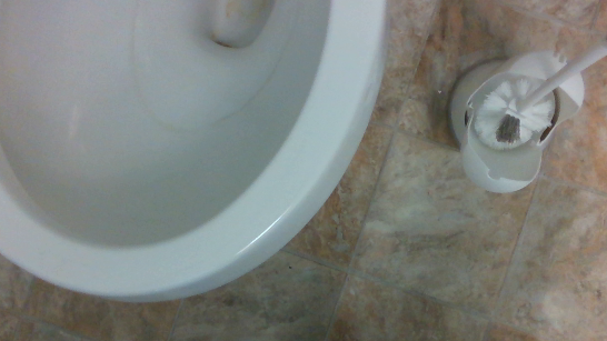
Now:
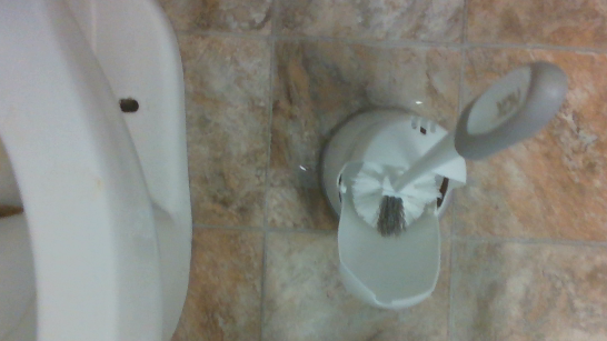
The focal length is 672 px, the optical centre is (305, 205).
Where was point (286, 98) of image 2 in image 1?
[440, 34]
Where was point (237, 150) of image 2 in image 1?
[390, 64]
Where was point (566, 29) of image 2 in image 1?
out of view
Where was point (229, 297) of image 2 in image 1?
[353, 173]
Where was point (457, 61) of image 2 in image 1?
[581, 40]
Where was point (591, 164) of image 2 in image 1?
out of view
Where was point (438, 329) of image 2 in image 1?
[508, 242]
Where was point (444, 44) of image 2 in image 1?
[574, 25]
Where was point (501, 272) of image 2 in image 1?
[571, 212]
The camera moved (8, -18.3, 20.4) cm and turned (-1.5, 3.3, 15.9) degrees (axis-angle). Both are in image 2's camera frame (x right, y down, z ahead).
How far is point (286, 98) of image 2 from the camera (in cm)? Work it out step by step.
Same point in image 1: (440, 34)
Lens distortion: small
Without the rotation = (440, 34) rotated by (1.5, -3.3, -15.9) degrees = (347, -8)
Disparity in y = -8 − 98 = -106 px
Pixels from centre = -8 − 205 = -213 px
Depth = (focal length × move down − pixels from centre × move ahead) / disparity = (672 × (-18.3) − (-213) × 20.4) / (-106) = (-12297.6 − (-4345.2)) / (-106) = -7952.4 / (-106) = 75.0 cm
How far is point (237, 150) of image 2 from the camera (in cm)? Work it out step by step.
Same point in image 1: (390, 64)
Lens distortion: small
Without the rotation = (390, 64) rotated by (1.5, -3.3, -15.9) degrees = (308, 34)
Disparity in y = 34 − 150 = -116 px
Pixels from centre = 34 − 205 = -171 px
Depth = (focal length × move down − pixels from centre × move ahead) / disparity = (672 × (-18.3) − (-171) × 20.4) / (-116) = (-12297.6 − (-3488.4)) / (-116) = -8809.2 / (-116) = 75.9 cm
